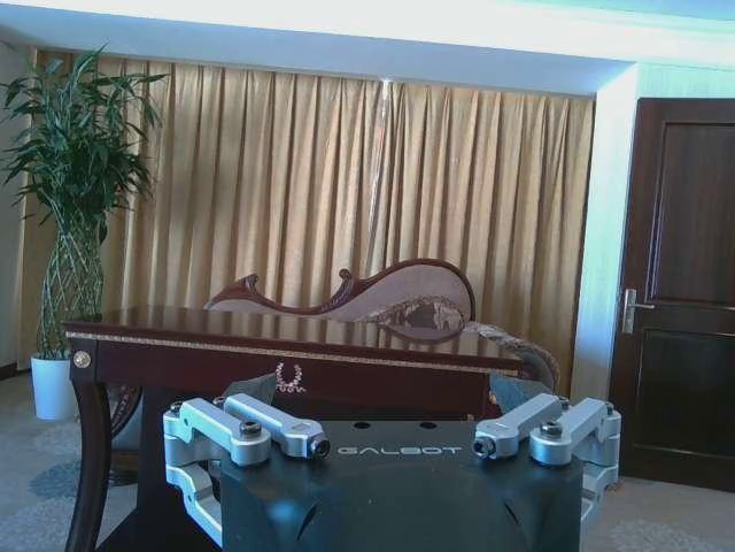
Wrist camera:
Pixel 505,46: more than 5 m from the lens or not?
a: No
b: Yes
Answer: a: No
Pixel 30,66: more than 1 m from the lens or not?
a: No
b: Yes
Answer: b: Yes
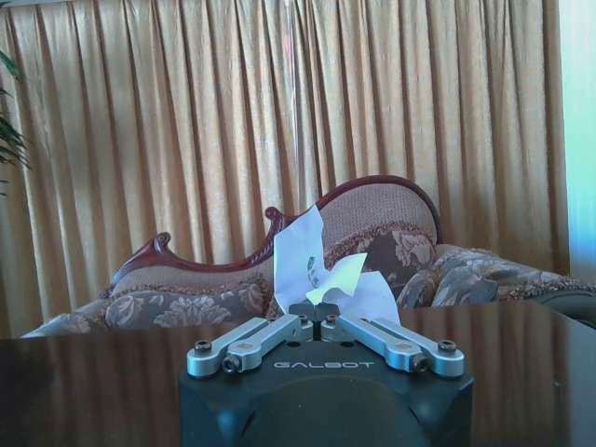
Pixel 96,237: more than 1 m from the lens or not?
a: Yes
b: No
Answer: a: Yes
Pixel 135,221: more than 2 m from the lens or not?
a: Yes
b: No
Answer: a: Yes
